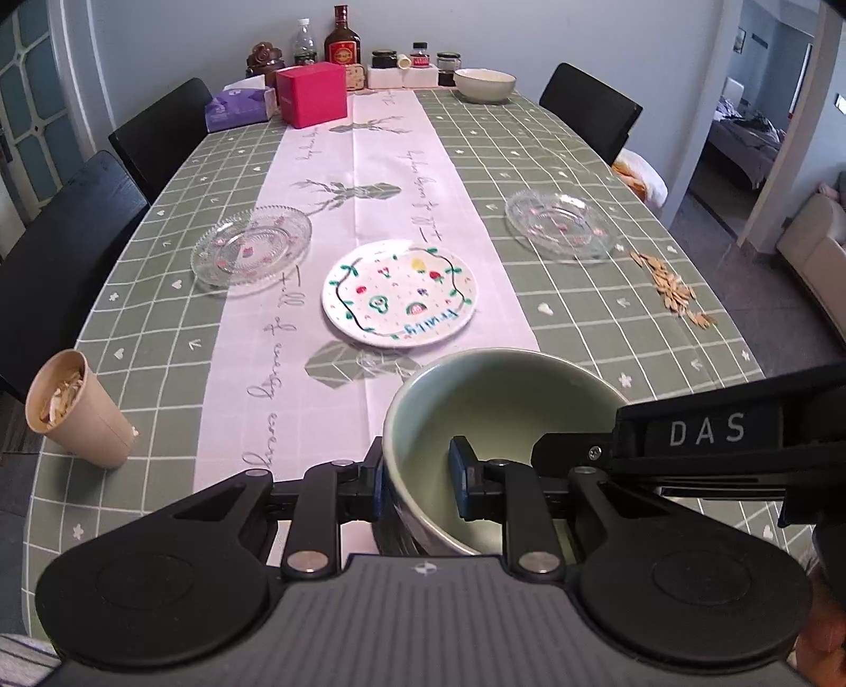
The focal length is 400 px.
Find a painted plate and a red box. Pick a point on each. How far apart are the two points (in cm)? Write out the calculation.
Painted plate: at (392, 294), depth: about 37.2 cm
Red box: at (312, 91), depth: about 62.7 cm
Offset across the image: about 49.1 cm
Depth offset = 62.7 - 37.2 = 25.5 cm
Total distance = sqrt(offset across the image^2 + depth offset^2) = sqrt(49.1^2 + 25.5^2) = 55.3 cm
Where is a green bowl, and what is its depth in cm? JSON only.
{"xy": [503, 399], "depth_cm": 16.1}
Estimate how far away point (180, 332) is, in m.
0.343
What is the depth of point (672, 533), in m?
0.060
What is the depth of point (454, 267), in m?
0.393
